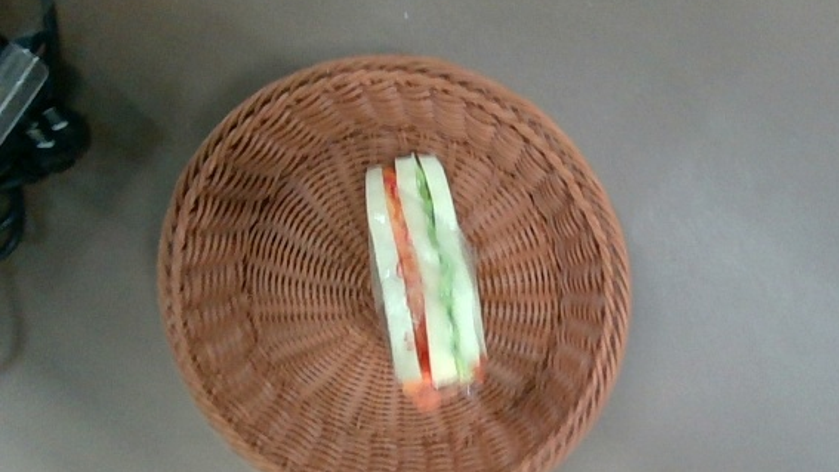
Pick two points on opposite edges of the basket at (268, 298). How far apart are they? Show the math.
True span ≈ 28.8 cm
Edge pixels: (179, 179), (607, 393)
Span in the image = √((607 - 179)² + (393 - 179)²) = 479 px
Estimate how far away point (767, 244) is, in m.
0.387
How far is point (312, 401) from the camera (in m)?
0.415
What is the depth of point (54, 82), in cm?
38.0
